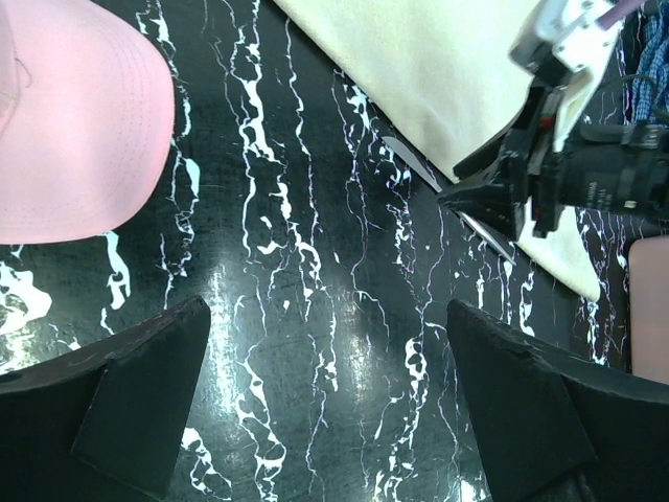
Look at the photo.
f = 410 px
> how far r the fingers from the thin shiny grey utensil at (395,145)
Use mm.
265 mm
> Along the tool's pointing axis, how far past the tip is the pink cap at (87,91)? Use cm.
12.6 cm
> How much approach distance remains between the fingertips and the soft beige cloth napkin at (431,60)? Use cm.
31.9 cm
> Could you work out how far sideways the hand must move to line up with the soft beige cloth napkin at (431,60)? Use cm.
right: 9.3 cm
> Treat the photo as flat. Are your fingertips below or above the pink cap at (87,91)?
below
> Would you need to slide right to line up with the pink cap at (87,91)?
no
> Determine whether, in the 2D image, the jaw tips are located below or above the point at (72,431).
above
